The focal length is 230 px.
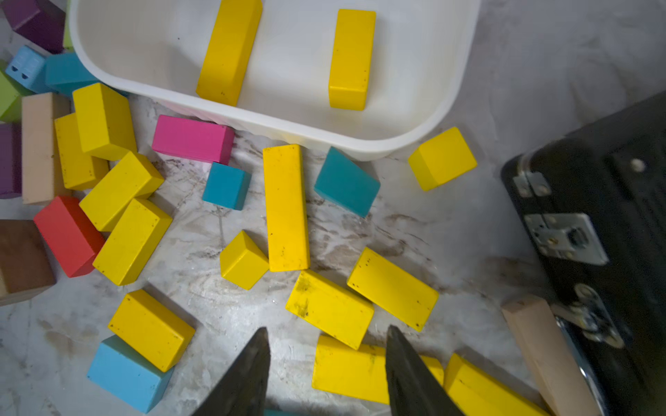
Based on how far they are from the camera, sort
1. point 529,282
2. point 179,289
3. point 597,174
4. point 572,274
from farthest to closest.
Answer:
point 179,289 > point 529,282 > point 572,274 > point 597,174

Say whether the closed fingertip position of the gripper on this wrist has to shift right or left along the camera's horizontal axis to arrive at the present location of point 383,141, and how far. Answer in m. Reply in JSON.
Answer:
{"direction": "right", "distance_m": 0.029}

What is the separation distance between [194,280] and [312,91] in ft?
0.586

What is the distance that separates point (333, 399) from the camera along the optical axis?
18.0 cm

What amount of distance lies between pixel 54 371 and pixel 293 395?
0.679 feet

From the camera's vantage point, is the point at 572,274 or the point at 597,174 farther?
the point at 572,274

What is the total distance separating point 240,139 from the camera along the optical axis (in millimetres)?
202

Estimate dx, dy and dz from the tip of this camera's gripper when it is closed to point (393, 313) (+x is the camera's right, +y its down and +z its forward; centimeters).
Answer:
(4.7, 2.1, 7.3)

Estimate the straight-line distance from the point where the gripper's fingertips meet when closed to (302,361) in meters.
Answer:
0.110

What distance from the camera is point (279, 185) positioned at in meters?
0.180

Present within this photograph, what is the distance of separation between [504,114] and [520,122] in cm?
1.4

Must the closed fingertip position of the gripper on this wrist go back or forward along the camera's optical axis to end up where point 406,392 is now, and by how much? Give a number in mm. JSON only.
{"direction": "back", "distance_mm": 23}

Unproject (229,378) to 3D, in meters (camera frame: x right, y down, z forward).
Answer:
(-0.029, 0.047, 0.068)

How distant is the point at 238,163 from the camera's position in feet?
0.660

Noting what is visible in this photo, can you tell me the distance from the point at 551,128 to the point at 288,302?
0.786ft

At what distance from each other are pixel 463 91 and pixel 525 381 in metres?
0.211

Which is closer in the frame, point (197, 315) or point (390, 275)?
point (390, 275)

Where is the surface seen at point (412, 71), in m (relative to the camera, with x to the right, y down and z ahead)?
(0.071, -0.105, 0.194)

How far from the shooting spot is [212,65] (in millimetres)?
187

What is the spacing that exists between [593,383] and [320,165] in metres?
0.235

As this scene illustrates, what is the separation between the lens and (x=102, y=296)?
201 mm

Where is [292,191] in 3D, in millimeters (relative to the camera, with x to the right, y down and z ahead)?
(-27, -11, 179)

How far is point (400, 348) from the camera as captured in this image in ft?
0.260

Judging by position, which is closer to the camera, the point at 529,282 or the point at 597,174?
the point at 597,174

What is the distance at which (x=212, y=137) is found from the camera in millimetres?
189

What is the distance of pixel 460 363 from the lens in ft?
0.535

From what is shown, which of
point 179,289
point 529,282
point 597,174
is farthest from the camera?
point 179,289
